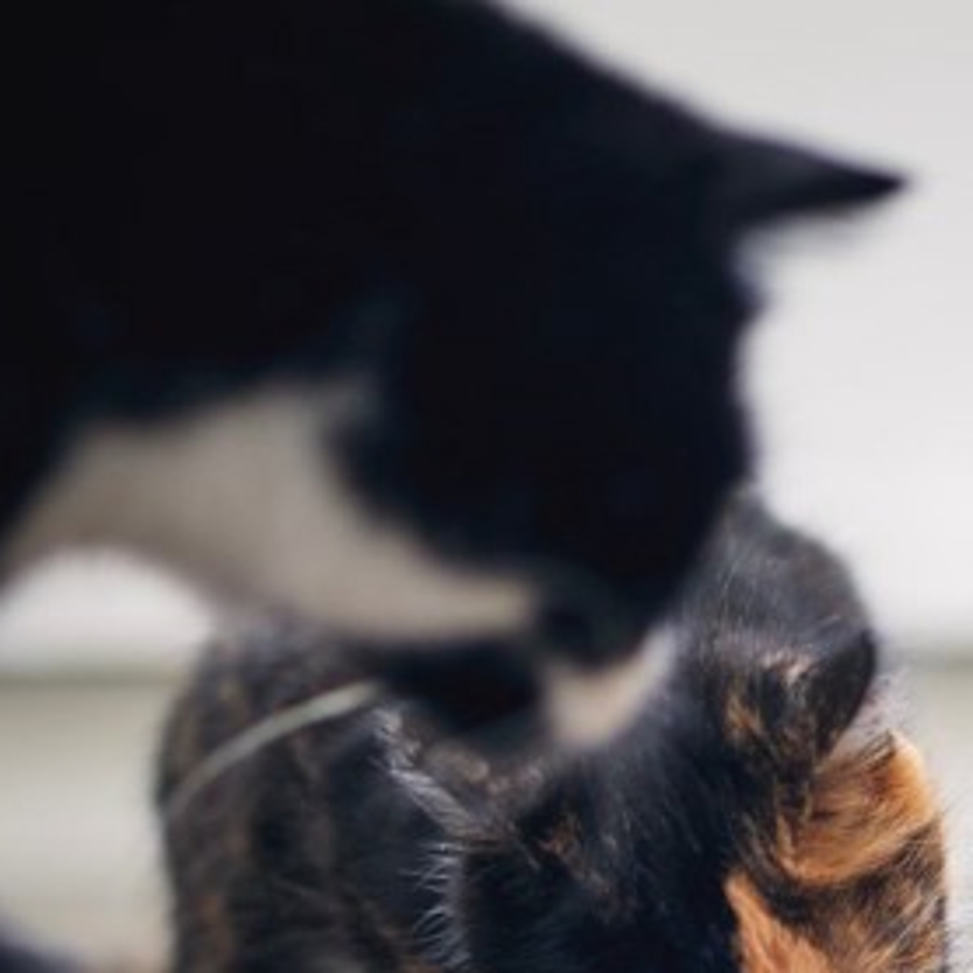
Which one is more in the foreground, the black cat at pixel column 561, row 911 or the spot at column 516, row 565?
The spot at column 516, row 565

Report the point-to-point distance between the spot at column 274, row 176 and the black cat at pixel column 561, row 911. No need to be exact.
301 mm

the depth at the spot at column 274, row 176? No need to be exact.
755 mm

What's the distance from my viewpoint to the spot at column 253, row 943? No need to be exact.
1235 mm

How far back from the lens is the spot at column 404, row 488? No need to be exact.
792 mm

